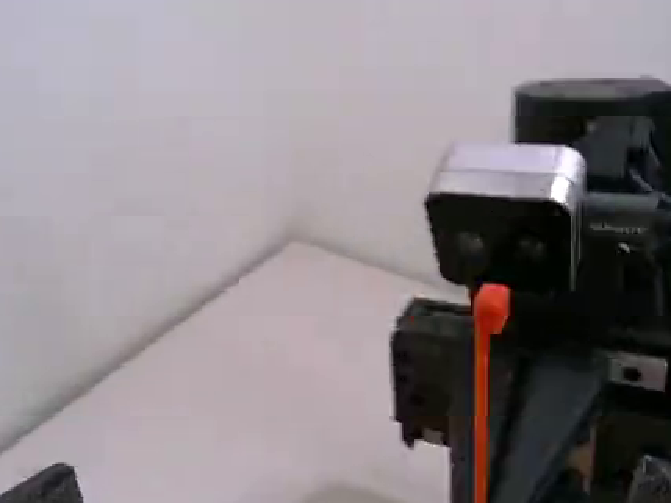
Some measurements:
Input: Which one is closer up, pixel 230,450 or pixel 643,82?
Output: Pixel 643,82
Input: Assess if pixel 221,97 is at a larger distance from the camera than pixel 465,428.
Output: Yes
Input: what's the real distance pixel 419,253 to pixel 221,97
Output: 0.436 m
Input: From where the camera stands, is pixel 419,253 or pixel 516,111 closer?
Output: Pixel 516,111
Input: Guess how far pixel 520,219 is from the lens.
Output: 0.170 m
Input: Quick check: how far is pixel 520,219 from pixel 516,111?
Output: 0.112 m
